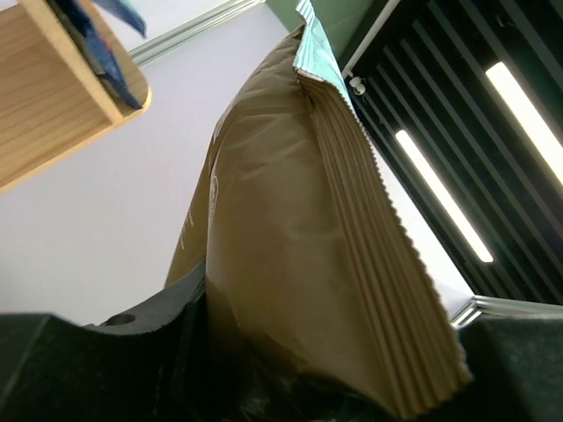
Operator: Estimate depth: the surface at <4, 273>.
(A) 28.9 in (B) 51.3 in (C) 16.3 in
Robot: A
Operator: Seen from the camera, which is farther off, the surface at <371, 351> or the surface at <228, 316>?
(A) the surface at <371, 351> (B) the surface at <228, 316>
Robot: B
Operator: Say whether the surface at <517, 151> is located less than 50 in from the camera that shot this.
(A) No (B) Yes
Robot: A
